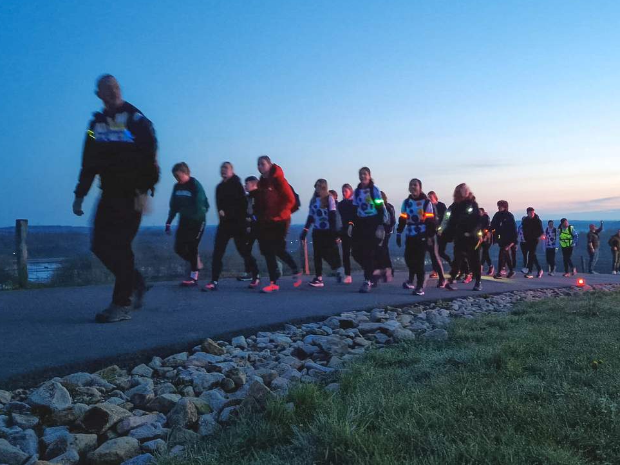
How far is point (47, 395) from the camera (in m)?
3.70
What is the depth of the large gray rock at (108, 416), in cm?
349.6
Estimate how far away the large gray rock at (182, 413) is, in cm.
359.8
